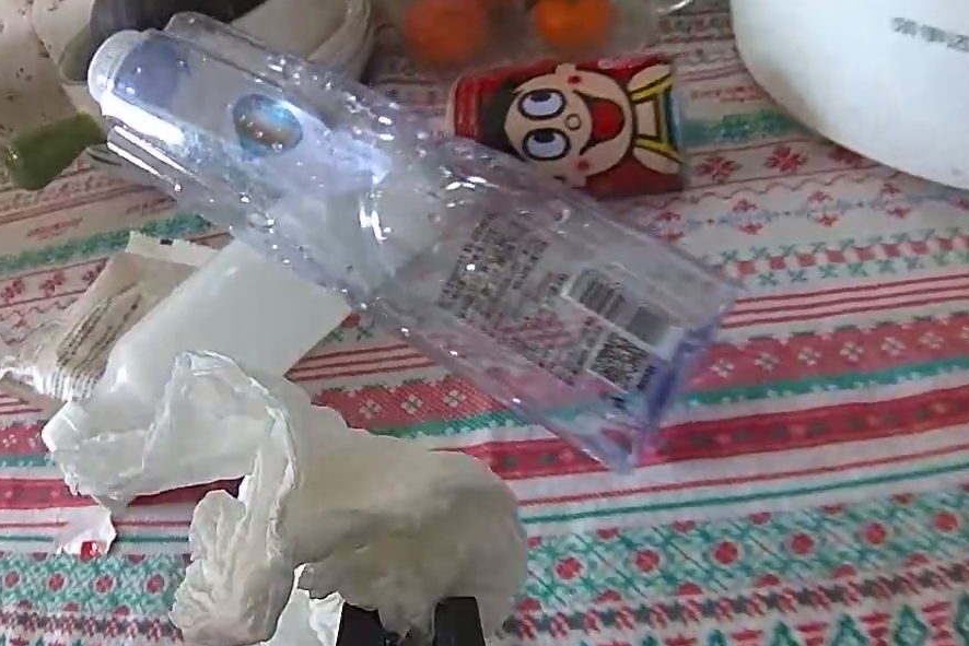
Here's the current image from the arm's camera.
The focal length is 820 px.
* **width of the bottle at [492, 267] in scene:** 5 cm.
